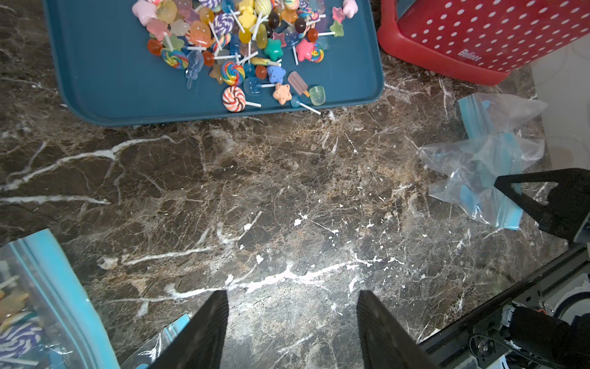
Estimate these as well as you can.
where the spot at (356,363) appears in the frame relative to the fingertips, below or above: below
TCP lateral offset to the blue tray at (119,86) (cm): left 17.8
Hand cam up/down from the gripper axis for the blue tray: up
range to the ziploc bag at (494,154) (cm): 32.0
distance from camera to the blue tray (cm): 21.3
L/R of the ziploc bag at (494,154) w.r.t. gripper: right
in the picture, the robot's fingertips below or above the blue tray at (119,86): below
